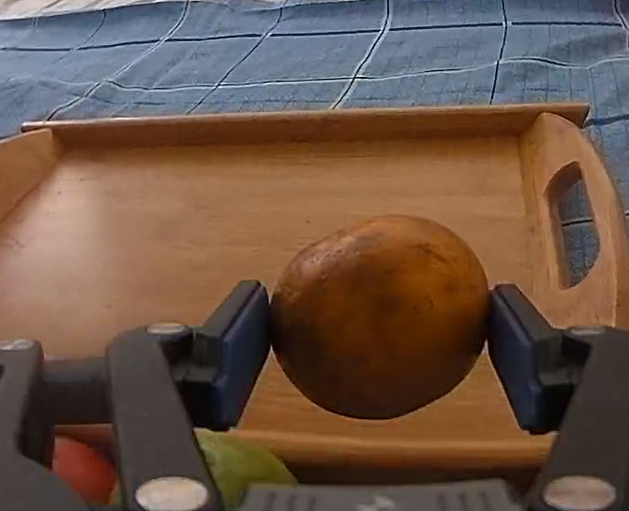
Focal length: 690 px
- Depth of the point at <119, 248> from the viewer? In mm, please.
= 344
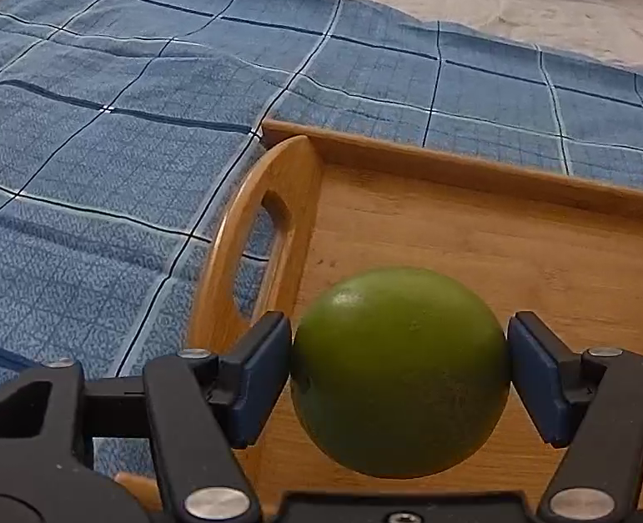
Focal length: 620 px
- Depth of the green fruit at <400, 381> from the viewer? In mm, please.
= 128
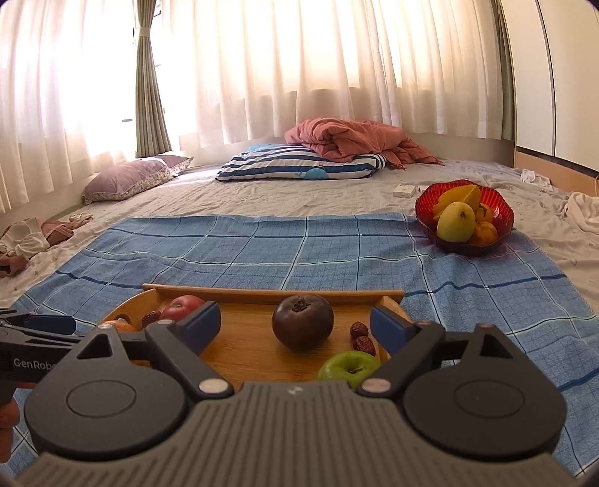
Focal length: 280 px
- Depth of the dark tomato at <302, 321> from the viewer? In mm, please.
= 260
